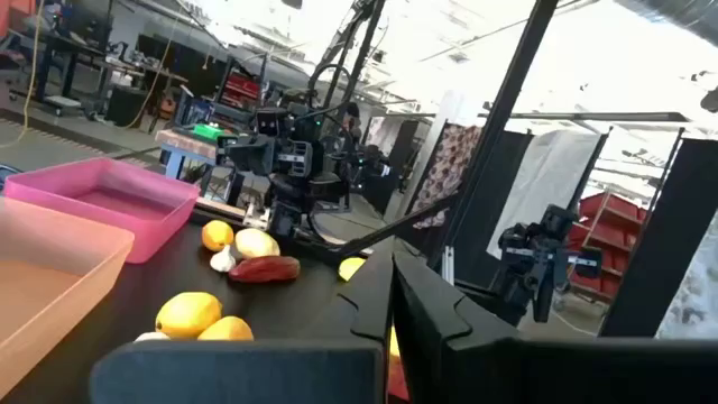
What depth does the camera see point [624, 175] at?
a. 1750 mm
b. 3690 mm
b. 3690 mm

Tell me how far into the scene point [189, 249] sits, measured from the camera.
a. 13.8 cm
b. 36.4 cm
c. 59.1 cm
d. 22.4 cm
c. 59.1 cm

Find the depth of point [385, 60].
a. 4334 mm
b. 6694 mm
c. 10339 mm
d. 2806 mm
a. 4334 mm

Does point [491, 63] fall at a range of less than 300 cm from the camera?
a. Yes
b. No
b. No

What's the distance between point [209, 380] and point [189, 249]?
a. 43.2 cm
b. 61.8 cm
b. 61.8 cm

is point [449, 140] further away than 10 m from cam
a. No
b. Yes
a. No

